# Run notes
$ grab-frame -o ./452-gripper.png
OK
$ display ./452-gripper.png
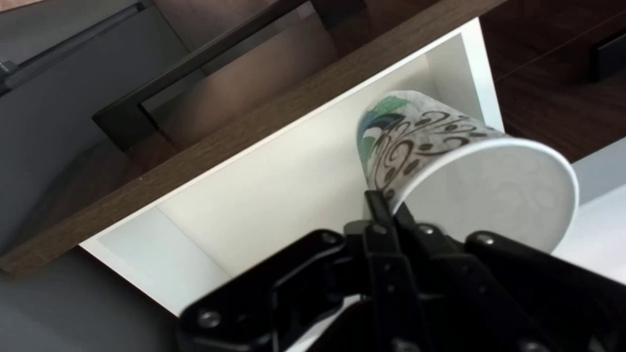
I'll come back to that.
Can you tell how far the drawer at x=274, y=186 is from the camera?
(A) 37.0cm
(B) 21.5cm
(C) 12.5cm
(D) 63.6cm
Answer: A
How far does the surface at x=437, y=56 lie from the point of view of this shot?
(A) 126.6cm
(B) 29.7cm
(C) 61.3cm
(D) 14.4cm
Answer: B
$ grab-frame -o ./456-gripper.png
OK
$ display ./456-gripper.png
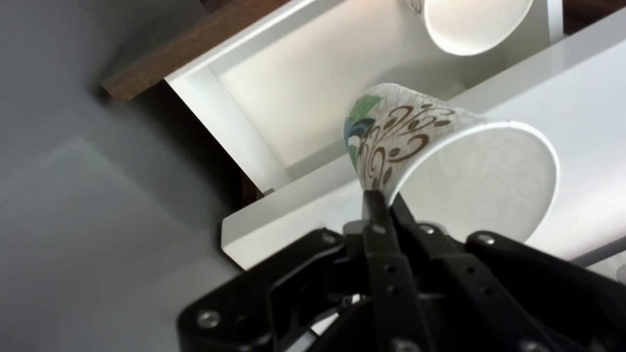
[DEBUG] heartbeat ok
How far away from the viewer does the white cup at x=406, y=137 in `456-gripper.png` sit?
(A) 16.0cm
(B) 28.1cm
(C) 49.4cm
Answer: A
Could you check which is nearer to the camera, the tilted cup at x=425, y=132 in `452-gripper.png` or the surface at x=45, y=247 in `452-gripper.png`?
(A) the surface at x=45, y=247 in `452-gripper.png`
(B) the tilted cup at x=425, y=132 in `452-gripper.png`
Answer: B
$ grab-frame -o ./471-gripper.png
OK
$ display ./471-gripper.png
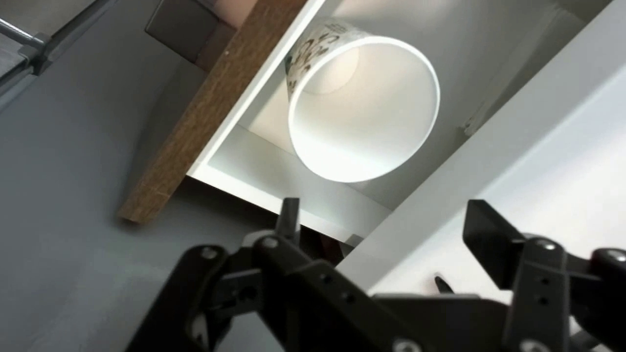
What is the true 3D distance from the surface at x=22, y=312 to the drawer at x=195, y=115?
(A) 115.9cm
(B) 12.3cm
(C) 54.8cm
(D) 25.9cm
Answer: B
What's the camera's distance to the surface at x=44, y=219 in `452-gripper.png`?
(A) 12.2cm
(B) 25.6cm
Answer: B
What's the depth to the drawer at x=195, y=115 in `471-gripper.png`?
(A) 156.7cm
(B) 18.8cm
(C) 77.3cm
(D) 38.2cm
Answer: B
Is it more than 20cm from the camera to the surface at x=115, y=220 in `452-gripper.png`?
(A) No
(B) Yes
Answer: B
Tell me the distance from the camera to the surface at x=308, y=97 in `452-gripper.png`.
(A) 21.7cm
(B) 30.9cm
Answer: A
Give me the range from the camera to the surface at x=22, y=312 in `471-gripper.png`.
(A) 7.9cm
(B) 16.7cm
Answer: B
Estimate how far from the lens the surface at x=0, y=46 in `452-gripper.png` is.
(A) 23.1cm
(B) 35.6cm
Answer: B
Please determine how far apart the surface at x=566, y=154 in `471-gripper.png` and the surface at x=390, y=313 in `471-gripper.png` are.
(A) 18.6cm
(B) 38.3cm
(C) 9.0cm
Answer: A
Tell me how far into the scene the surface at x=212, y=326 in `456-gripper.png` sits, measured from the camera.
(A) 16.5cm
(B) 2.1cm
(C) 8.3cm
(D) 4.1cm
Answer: C
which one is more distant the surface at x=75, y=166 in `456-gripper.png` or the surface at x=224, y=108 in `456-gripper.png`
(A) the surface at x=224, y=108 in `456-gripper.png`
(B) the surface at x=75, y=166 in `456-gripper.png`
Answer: A
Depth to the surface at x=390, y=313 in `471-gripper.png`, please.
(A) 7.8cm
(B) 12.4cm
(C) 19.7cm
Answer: A
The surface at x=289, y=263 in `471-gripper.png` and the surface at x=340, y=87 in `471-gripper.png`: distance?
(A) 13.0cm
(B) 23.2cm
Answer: B
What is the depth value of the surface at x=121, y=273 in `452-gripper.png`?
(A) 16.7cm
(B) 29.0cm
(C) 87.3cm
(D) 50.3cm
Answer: B
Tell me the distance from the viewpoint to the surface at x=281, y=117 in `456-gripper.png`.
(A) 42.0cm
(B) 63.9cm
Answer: A
